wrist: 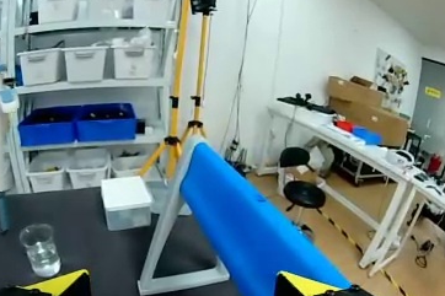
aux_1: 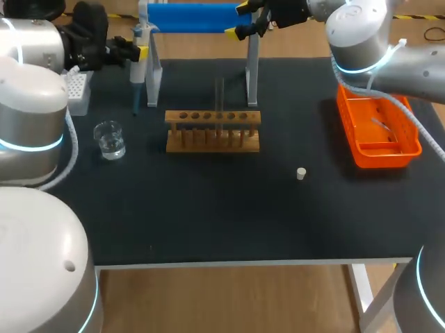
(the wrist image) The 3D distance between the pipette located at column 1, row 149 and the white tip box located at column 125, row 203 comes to 34.8 cm.
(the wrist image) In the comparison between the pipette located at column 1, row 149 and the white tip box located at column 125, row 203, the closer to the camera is the pipette.
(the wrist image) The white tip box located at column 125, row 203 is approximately 10.6 cm in width.
